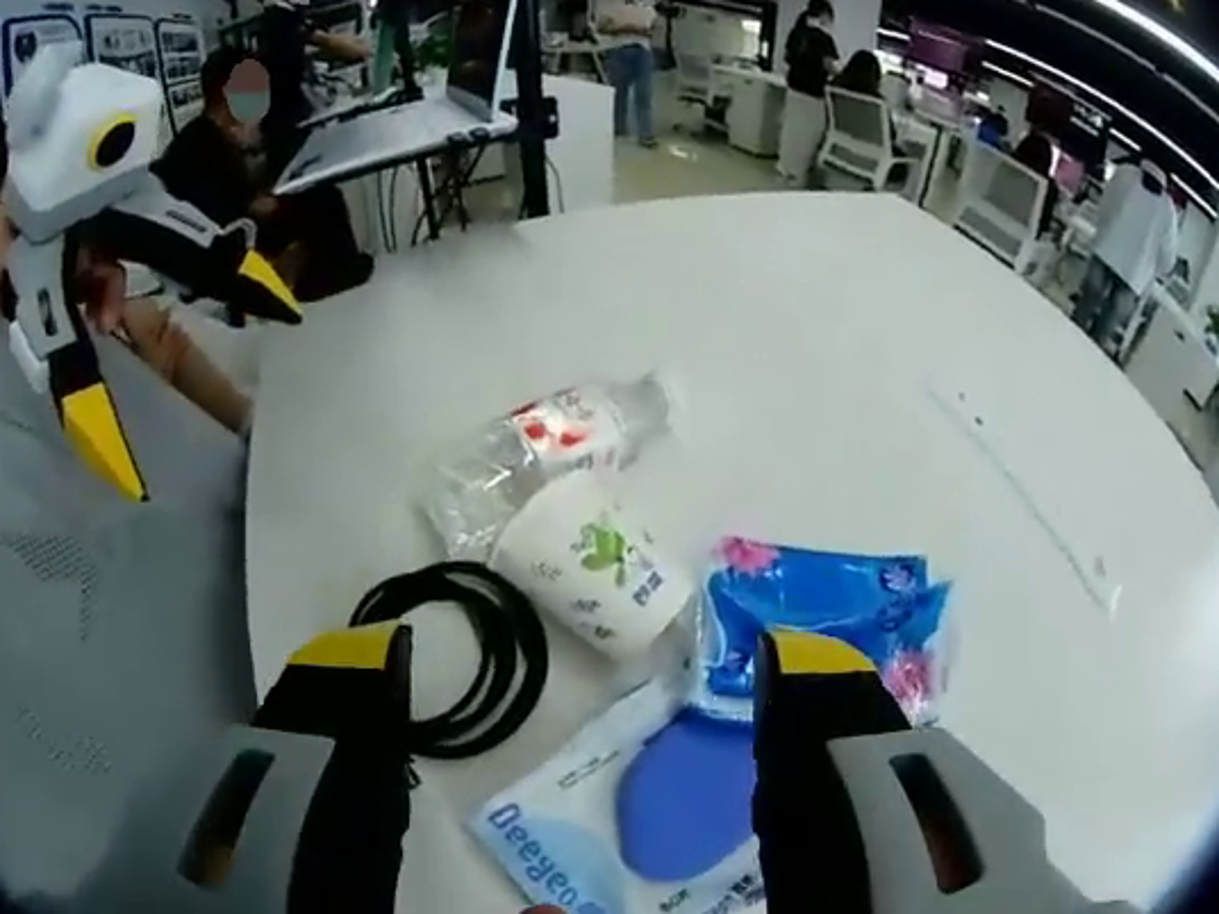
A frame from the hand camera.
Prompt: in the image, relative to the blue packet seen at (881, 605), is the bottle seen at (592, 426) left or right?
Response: left

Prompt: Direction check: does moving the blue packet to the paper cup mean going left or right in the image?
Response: left

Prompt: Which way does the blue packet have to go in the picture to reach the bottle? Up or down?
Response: up

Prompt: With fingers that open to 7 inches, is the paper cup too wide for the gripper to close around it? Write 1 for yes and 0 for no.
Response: 0

